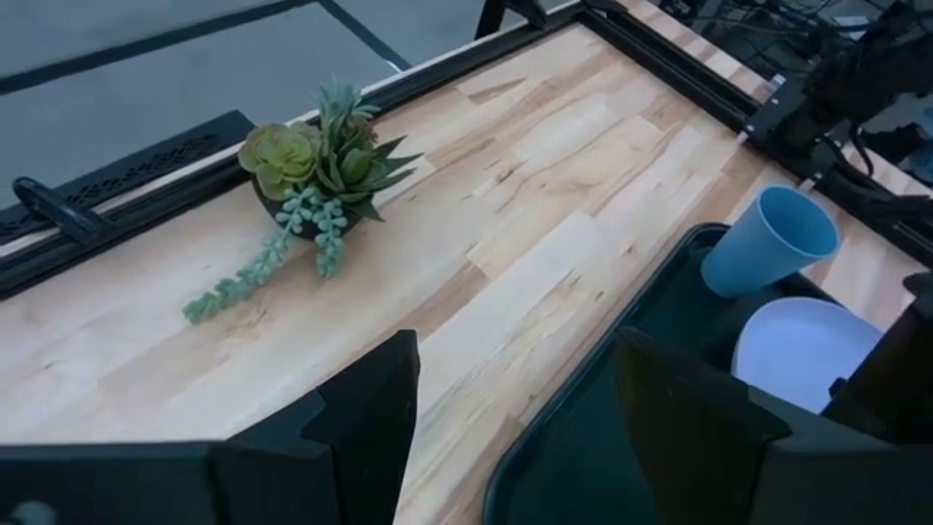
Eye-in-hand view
Which one's nearer to the gripper jaws — the cup or the tray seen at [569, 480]?
1: the tray
2: the cup
1

Which ways, and how much each, should the gripper shift so its fingertips land on the small potted plant?
1: left 0.125 metres, up 0.003 metres, forward 0.270 metres
2: right 0.125 metres, up 0.003 metres, forward 0.270 metres
1

